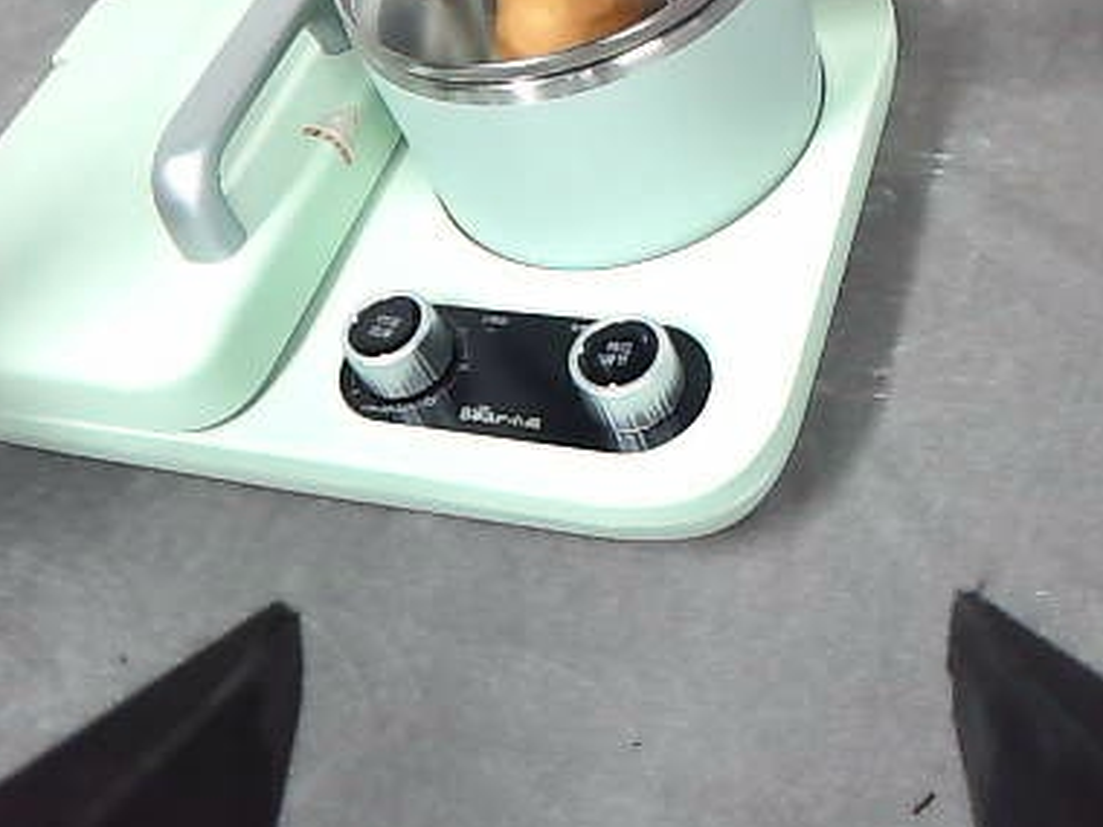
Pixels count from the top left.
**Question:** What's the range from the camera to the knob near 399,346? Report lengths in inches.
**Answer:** From the lens, the knob near 399,346 is about 17.0 inches away.

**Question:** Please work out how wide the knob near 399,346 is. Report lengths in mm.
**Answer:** The knob near 399,346 measures 33 millimeters across.

